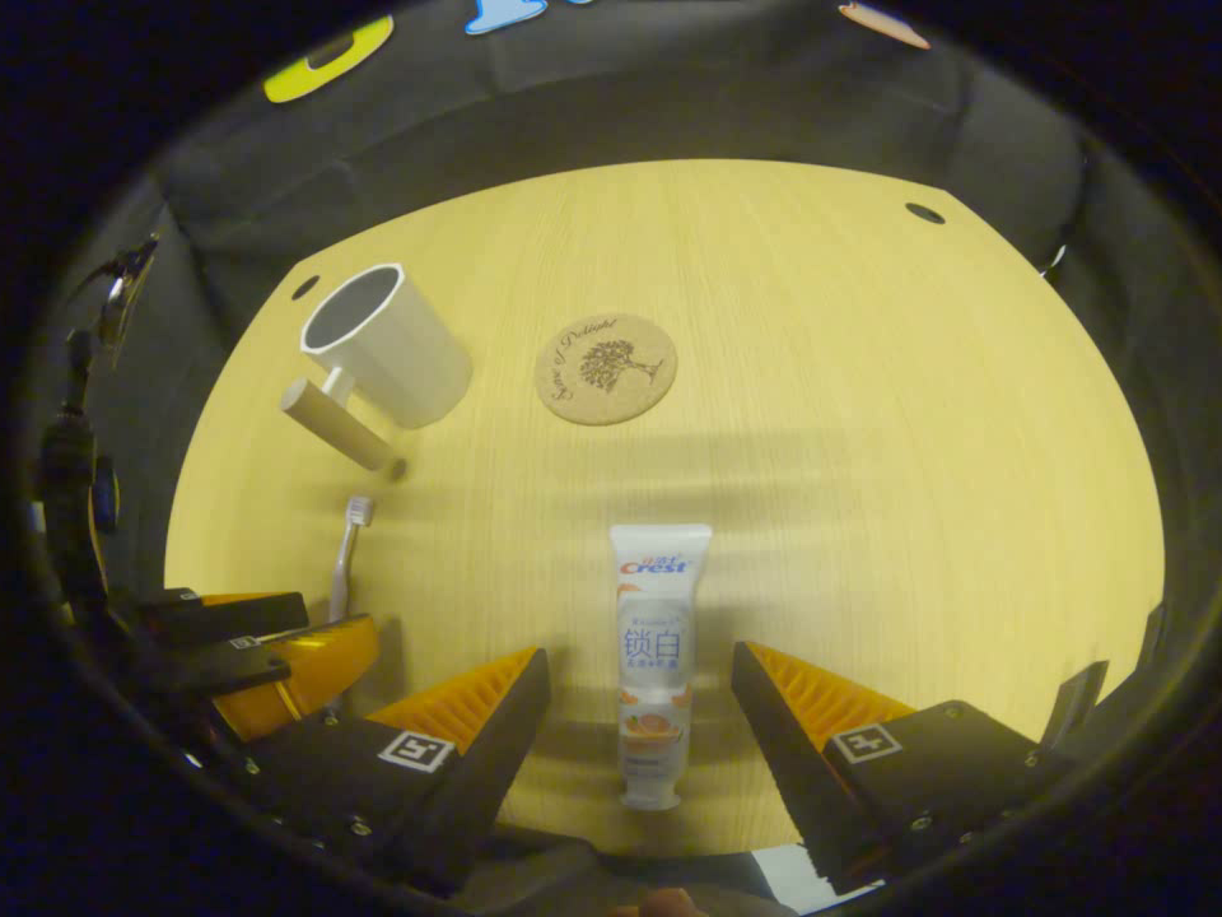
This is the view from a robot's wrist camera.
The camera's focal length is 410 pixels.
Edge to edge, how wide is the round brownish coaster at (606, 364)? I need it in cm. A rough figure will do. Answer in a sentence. For the round brownish coaster at (606, 364), the width is 9 centimetres.
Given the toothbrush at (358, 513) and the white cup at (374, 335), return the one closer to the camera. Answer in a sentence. Of the toothbrush at (358, 513) and the white cup at (374, 335), the one in front from the camera's view is the white cup.
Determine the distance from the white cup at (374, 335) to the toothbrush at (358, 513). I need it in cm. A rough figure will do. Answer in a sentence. The distance from the white cup at (374, 335) to the toothbrush at (358, 513) is 13 centimetres.
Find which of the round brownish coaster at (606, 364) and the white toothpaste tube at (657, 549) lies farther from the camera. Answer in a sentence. Given the round brownish coaster at (606, 364) and the white toothpaste tube at (657, 549), the farther one from the lens is the round brownish coaster.
